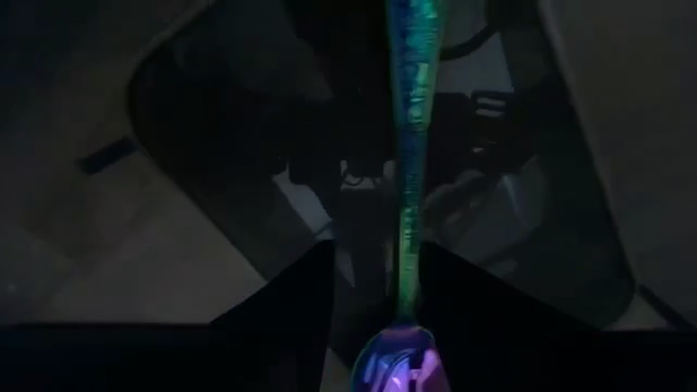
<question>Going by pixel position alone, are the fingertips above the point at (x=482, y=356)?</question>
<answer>yes</answer>
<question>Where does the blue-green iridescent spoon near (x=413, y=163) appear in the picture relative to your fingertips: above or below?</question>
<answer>above</answer>
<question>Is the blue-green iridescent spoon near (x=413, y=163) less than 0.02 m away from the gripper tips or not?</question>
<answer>no</answer>
